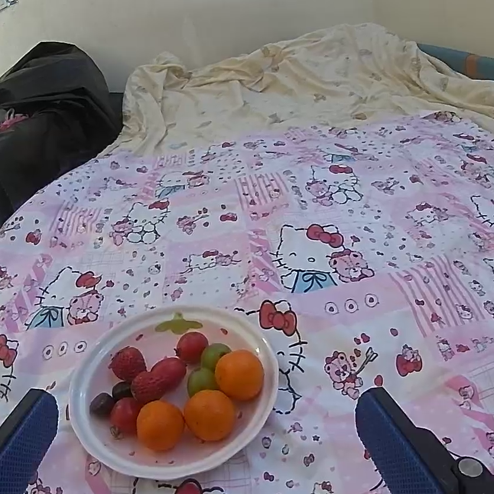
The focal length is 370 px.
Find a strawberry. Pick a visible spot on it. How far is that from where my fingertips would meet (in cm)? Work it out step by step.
Where the fingertips would meet: at (209, 388), depth ≈ 12.9 cm
Strawberry: at (150, 386), depth ≈ 31.7 cm
Ahead = object depth - fingertip depth = 31.7 - 12.9 = 18.8 cm
Right of the fingertips ≈ -5.1 cm
Down from the fingertips ≈ 5.3 cm
Distance = √(ahead² + right² + down²) = √(18.8² + (-5.1)² + 5.3²) = 20.2 cm
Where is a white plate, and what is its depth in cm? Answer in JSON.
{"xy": [192, 456], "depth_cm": 27.7}
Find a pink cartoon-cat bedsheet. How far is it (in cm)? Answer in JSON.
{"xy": [416, 256], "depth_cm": 38.2}
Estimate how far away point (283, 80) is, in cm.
118.6
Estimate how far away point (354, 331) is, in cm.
32.8
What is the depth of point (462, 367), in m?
0.258
